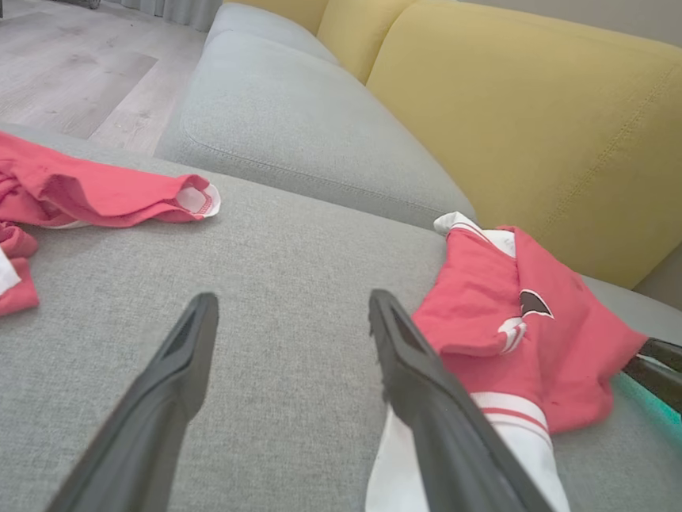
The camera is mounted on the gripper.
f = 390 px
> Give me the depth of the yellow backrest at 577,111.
Somewhere near 65.8 centimeters.
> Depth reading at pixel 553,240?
69.2 centimeters.
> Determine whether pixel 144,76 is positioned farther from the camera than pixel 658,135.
Yes.
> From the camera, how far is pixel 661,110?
Looks like 59.0 centimeters.
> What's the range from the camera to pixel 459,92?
Pixel 459,92 sits about 95.6 centimeters away.
